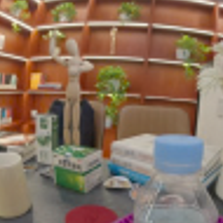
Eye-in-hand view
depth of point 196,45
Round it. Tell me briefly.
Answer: Somewhere near 2.1 m.
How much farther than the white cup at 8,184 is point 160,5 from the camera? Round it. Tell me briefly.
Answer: Looks like 2.1 m.
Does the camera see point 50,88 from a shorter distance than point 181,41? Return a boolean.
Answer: false
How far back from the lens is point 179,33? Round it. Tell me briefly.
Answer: Roughly 2.4 m.
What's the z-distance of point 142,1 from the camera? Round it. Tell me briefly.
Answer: It's 2.4 m away.
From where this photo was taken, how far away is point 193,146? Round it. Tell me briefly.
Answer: Depth: 0.1 m.
